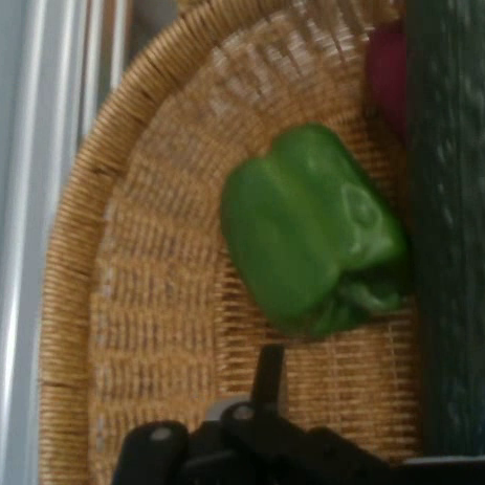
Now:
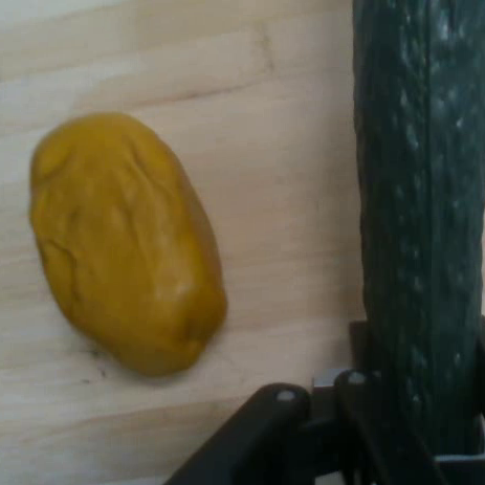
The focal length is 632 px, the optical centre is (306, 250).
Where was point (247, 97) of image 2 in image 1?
out of view
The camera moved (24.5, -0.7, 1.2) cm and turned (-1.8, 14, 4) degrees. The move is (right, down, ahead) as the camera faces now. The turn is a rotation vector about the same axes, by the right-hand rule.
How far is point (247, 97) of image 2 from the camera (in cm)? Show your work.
In image 1: out of view, so can't triangulate
Depth ~ 23.3 cm
